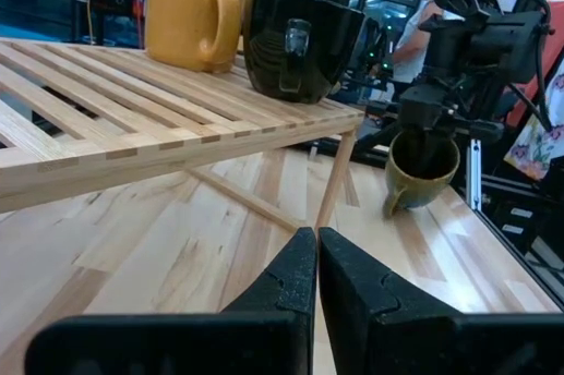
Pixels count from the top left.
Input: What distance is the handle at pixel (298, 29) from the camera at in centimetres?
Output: Approximately 28.9 cm.
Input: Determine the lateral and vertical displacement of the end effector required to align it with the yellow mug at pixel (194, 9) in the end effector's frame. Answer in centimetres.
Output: Left 9.7 cm; up 9.7 cm.
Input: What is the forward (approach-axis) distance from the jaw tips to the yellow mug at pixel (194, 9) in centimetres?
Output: Approximately 28.0 cm.
